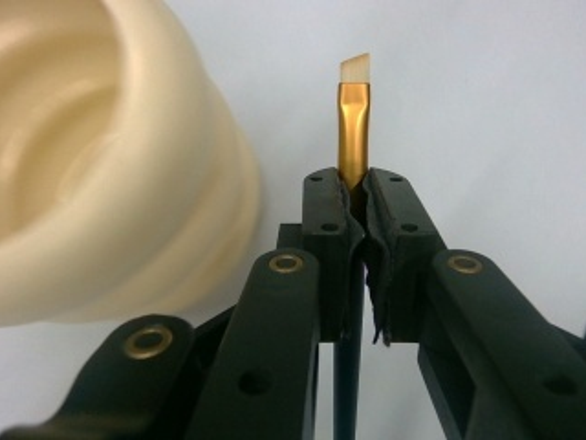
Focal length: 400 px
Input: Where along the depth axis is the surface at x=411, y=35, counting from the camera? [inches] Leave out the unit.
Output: 7.2
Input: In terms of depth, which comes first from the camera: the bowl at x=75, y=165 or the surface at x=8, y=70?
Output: surface at x=8, y=70
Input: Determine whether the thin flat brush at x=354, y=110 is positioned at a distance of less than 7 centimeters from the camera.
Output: No.
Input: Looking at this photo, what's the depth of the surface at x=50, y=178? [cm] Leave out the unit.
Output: 17.4
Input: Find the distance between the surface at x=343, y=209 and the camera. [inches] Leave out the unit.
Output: 3.6
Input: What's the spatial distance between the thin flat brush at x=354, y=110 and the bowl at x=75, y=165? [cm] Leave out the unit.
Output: 13.6
